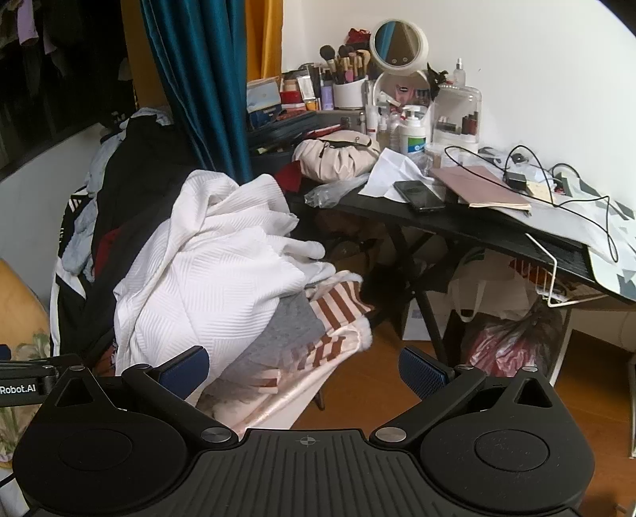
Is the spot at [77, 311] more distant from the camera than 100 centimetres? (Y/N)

N

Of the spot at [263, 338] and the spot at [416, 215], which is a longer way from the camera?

spot at [416, 215]

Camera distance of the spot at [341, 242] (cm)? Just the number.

105.1

